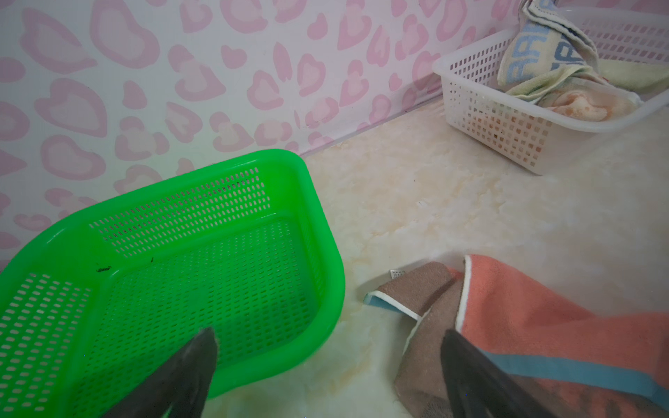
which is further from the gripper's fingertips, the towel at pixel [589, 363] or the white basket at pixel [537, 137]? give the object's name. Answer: the white basket
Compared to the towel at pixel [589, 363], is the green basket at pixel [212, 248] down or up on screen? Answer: up
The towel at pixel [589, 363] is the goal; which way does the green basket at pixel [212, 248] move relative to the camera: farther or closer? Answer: closer
